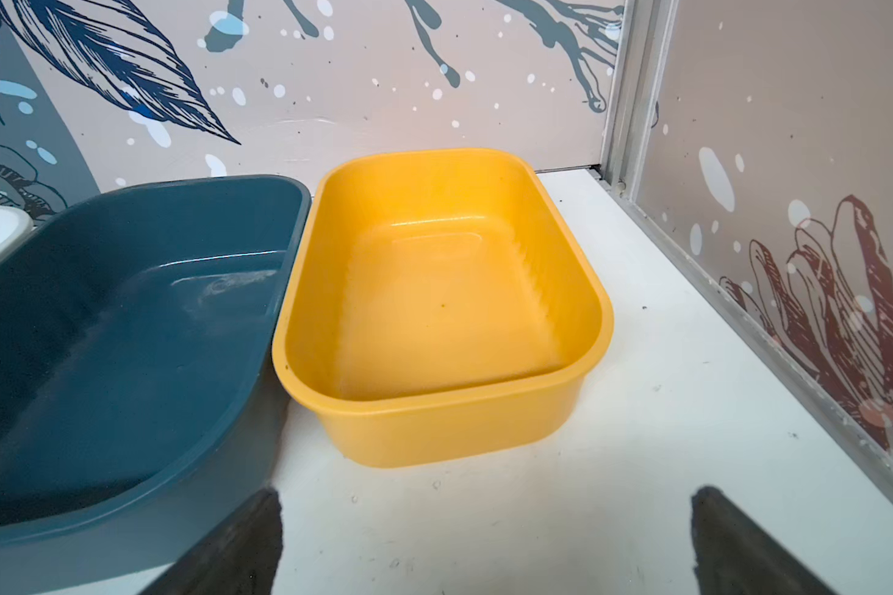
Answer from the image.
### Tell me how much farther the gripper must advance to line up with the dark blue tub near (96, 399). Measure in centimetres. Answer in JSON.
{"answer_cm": 12}

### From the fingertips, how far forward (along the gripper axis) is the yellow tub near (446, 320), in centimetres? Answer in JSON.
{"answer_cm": 18}

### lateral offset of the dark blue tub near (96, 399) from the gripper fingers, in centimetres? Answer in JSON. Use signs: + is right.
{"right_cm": -22}

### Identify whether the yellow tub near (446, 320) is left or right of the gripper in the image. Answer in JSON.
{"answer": "left"}

